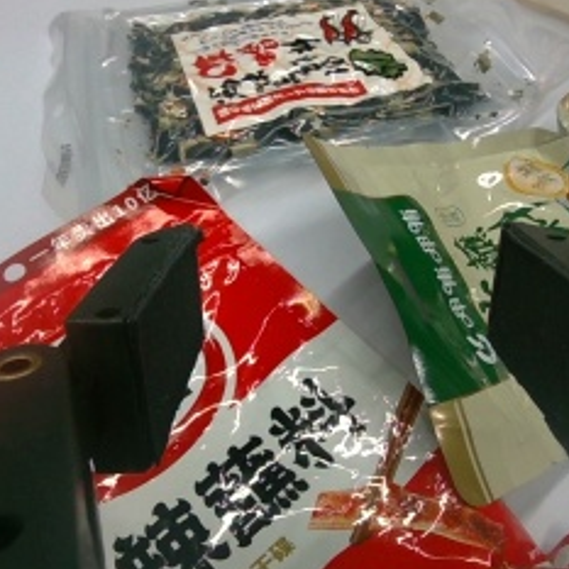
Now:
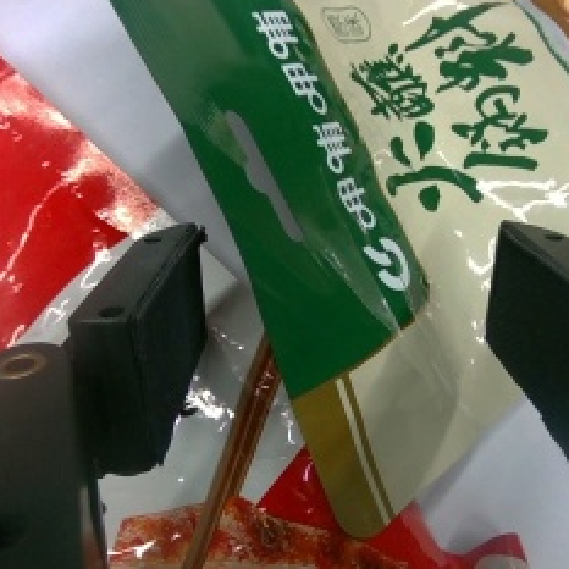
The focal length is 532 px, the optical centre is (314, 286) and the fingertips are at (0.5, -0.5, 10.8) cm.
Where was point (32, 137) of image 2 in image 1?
[265, 279]
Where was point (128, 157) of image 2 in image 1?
[317, 291]
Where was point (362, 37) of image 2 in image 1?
[460, 223]
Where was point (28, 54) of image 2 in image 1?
[260, 236]
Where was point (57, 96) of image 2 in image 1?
[277, 258]
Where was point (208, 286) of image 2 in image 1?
[366, 364]
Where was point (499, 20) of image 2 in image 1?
[547, 212]
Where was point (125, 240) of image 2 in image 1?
[318, 335]
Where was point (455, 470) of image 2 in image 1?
[540, 492]
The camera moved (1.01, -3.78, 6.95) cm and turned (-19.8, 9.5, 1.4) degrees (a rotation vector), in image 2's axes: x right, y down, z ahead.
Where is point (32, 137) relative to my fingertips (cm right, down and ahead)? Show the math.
Same point in image 1: (265, 279)
Lens distortion: small
Without the rotation = (265, 279) rotated by (19.8, -9.5, -1.4) degrees = (164, 85)
Parallax in x = 164 - 32 = 132 px
Pixels from centre = 164 - 314 = -150 px
Depth = (focal length * move right - pixels from centre * move ahead) / parallax = (532 * 1.01 - (-150) * 6.95) / 132 = (537.32 - (-1042.5)) / 132 = 1579.82 / 132 = 12.0 cm
Right of the camera = (x - centre x) * depth / focal length = (32 - 314) * 12.0 / 532 = -6.4 cm
Down from the camera = (y - centre y) * depth / focal length = (137 - 286) * 12.0 / 532 = -3.4 cm
Offset = (right, down, depth) - fingertips = (-6.4, -3.4, 12.0) - (0.5, -0.5, 10.8) = (-6.9, -2.9, 1.2) cm
If I closed now, would that point be between the fingertips? no
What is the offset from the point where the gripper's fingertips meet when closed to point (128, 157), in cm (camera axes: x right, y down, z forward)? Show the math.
Same point in image 1: (317, 291)
Lens distortion: small
Without the rotation = (317, 291) rotated by (19.8, -9.5, -1.4) degrees = (222, 99)
Parallax in x = 222 - 128 = 94 px
Pixels from centre = 222 - 314 = -92 px
Depth = (focal length * move right - pixels from centre * move ahead) / parallax = (532 * 1.01 - (-92) * 6.95) / 94 = (537.32 - (-639.4)) / 94 = 1176.72 / 94 = 12.5 cm
Right of the camera = (x - centre x) * depth / focal length = (128 - 314) * 12.5 / 532 = -4.4 cm
Down from the camera = (y - centre y) * depth / focal length = (157 - 286) * 12.5 / 532 = -3.0 cm
Offset = (right, down, depth) - fingertips = (-4.4, -3.0, 12.5) - (0.5, -0.5, 10.8) = (-4.9, -2.5, 1.7) cm
If I closed now, would that point be between the fingertips? no
